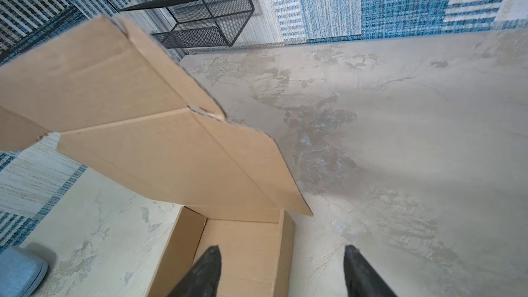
[request] How far the fingers are from the plain brown corrugated cardboard box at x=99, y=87 (inches)?
[reply] 5.1 inches.
